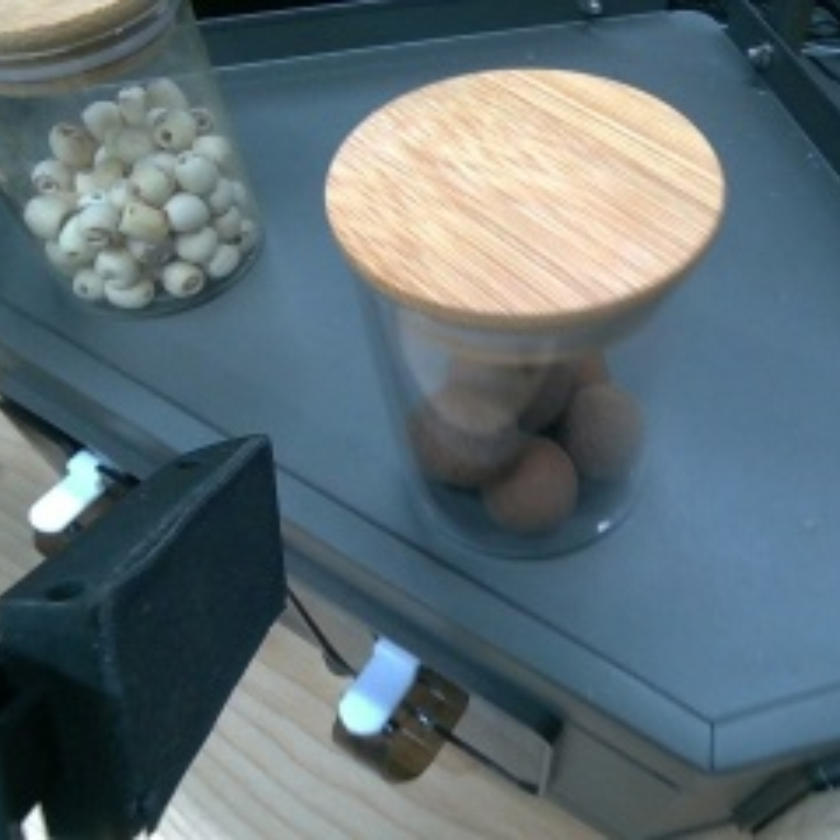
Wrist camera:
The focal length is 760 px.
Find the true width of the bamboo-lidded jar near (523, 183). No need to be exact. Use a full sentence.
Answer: The width of the bamboo-lidded jar near (523, 183) is 6 cm.
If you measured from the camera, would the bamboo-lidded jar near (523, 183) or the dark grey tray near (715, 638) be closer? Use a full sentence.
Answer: The bamboo-lidded jar near (523, 183) and the dark grey tray near (715, 638) differ in depth, and the closer of them is the bamboo-lidded jar.
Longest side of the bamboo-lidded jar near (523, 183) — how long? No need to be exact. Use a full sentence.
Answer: A ruler laid along the bamboo-lidded jar near (523, 183) would read about 10 cm.
